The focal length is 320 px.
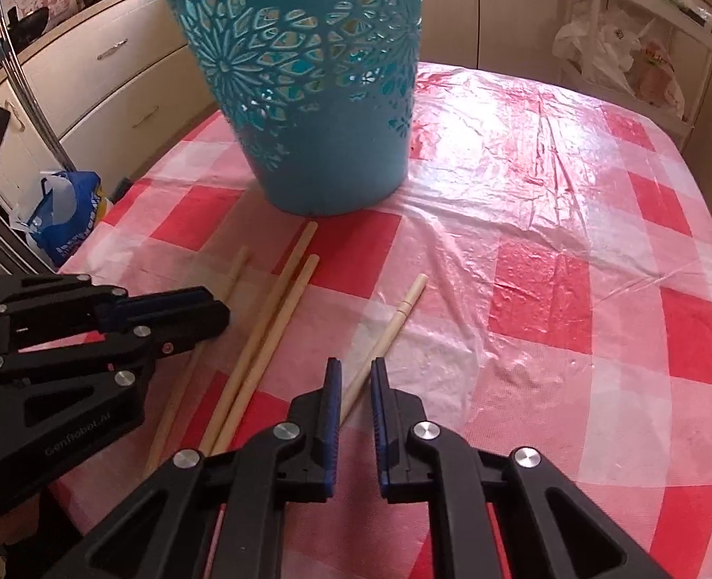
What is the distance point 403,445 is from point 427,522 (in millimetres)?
49

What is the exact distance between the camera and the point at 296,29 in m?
0.088

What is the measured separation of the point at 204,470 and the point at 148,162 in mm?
1362

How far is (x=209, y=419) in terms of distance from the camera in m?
0.126

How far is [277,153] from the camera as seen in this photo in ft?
0.487

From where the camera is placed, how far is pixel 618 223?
0.154 metres

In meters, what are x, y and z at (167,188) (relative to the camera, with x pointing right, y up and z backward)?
(-0.157, 0.084, -0.227)

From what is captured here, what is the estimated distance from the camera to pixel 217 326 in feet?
0.472

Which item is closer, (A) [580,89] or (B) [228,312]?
(B) [228,312]

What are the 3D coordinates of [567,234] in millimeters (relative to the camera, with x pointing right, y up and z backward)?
(122, 32, -156)

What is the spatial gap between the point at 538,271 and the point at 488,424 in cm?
8.2

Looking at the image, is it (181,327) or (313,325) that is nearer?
(181,327)

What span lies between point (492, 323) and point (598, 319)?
0.059m

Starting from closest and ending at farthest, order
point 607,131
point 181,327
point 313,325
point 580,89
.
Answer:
point 181,327, point 313,325, point 607,131, point 580,89

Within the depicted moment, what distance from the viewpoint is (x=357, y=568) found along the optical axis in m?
0.087

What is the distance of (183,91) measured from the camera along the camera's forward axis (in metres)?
1.032

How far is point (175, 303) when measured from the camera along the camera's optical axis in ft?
0.430

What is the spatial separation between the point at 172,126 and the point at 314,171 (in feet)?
4.355

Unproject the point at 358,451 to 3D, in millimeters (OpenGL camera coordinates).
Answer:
(1, -63, -114)

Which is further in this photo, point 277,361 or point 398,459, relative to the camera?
point 277,361

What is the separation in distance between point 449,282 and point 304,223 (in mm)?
89

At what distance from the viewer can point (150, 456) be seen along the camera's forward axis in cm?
11.5

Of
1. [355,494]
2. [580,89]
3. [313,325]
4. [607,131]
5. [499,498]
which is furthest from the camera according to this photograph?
[580,89]
